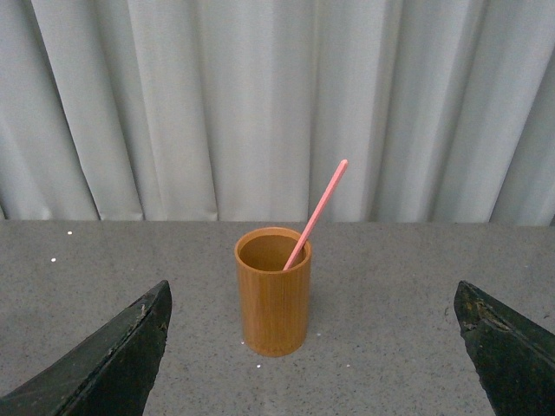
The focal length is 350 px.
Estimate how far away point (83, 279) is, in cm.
51.7
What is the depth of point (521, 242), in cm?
59.5
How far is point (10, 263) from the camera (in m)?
0.547
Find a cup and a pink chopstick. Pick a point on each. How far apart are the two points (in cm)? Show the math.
Cup: at (272, 294), depth ≈ 34.9 cm
Pink chopstick: at (340, 171), depth ≈ 35.8 cm
Offset across the image ≈ 14.4 cm
Depth offset = 35.8 - 34.9 = 0.9 cm
Total distance = √(offset across the image² + depth offset²) = √(14.4² + 0.9²) = 14.4 cm
